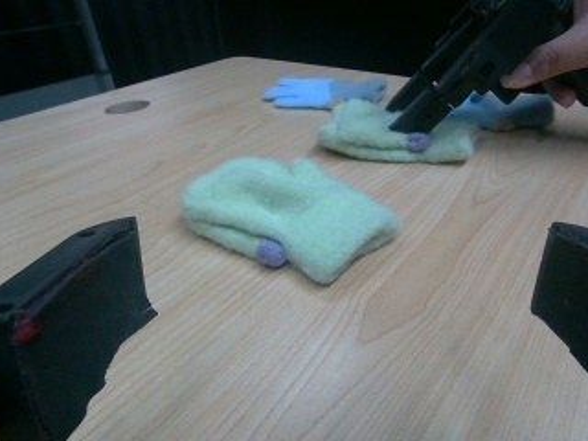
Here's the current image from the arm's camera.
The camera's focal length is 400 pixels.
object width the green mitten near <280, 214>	0.106 m
